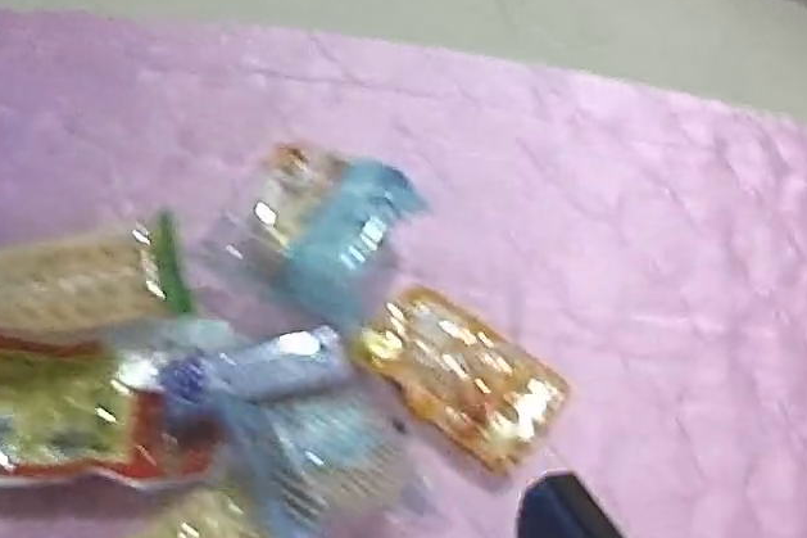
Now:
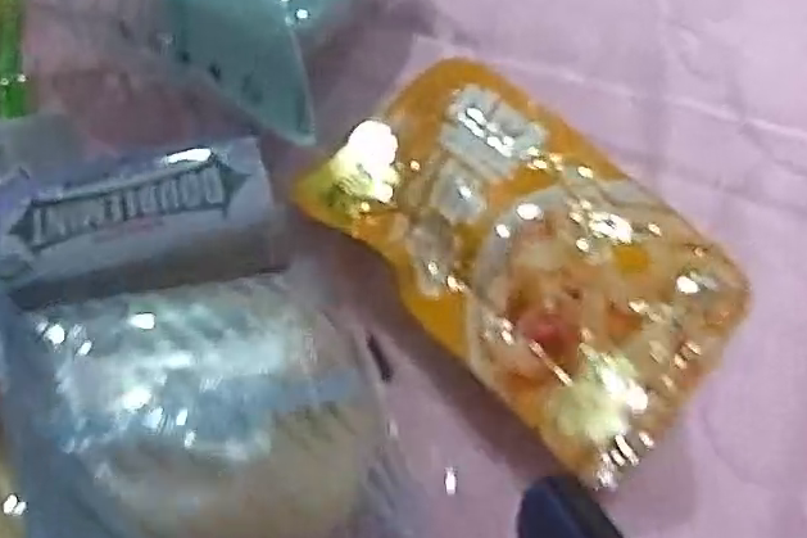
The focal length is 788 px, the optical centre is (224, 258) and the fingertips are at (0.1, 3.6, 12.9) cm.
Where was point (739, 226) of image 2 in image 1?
[562, 358]
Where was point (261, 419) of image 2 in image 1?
[362, 452]
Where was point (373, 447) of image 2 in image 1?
[406, 464]
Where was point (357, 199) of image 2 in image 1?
[377, 356]
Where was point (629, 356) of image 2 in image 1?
[511, 419]
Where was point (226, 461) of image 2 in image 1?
[352, 470]
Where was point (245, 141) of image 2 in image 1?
[325, 329]
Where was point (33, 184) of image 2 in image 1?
[222, 352]
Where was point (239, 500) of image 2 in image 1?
[359, 486]
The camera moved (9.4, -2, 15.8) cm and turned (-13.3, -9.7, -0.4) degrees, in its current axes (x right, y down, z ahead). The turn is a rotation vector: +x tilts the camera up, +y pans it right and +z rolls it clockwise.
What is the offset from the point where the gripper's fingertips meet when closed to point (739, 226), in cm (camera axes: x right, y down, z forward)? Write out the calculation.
Same point in image 1: (562, 358)
Lens distortion: too large to triangulate
Estimated depth ≈ 14.5 cm
Right of the camera ≈ 11.2 cm
Down from the camera ≈ -0.7 cm
Offset = (right, down, depth) - fingertips = (11.2, -0.7, 14.5) - (0.1, 3.6, 12.9) = (11.1, -4.3, 1.6) cm
Is that point where the fingertips would close? no
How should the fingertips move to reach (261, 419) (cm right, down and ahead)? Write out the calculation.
Same point in image 1: (362, 452)
Lens distortion: small
Without the rotation = (362, 452) rotated by (13.3, 9.7, 0.4) degrees = (498, 271)
Parallax in x = 498 - 261 = 237 px
Pixels from centre = 498 - 224 = 274 px
Depth = (focal length * move right - pixels from centre * move ahead) / parallax = (788 * 9.4 - 274 * 15.8) / 237 = (7407.2 - 4329.2) / 237 = 3078 / 237 = 13.0 cm
Right of the camera = (x - centre x) * depth / focal length = (261 - 224) * 13.0 / 788 = 0.6 cm
Down from the camera = (y - centre y) * depth / focal length = (419 - 258) * 13.0 / 788 = 2.7 cm
Offset = (right, down, depth) - fingertips = (0.6, 2.7, 13.0) - (0.1, 3.6, 12.9) = (0.5, -0.9, 0.1) cm
Is that point where the fingertips would close? yes
